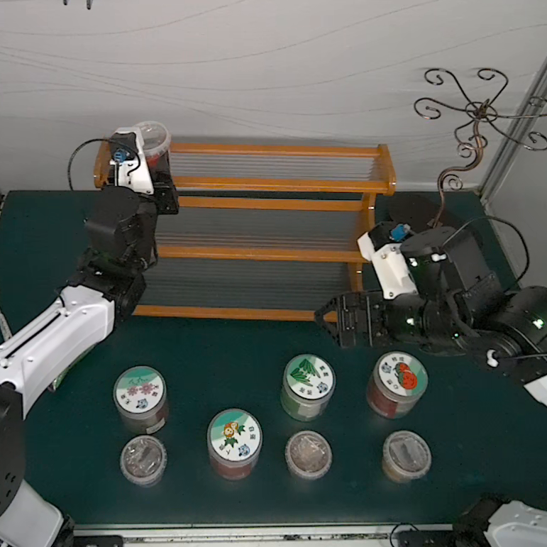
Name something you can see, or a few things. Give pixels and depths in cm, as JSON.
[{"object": "metal scroll hook stand", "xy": [484, 116], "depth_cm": 93.0}]
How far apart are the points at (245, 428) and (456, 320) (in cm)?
41.8
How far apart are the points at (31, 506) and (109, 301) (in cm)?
24.3
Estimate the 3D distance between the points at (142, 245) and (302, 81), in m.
0.530
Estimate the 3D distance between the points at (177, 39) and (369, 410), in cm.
75.3
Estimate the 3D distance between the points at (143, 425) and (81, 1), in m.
0.664
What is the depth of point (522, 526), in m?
0.611
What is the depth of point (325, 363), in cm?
87.2
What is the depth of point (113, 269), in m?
0.664
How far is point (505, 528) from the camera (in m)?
0.619
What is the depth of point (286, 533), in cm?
78.2
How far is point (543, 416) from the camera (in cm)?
47.0
